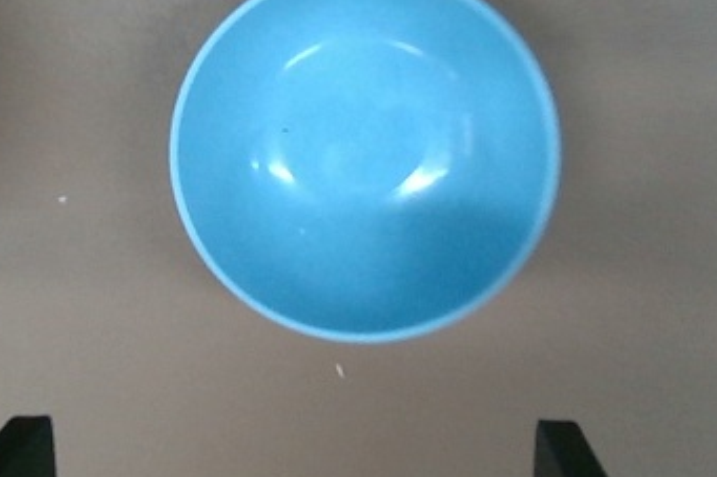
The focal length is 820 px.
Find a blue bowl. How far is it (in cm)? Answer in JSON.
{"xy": [366, 154], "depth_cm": 32.8}
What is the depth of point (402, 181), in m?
0.329
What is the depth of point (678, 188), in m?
0.341
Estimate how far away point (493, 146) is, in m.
0.313
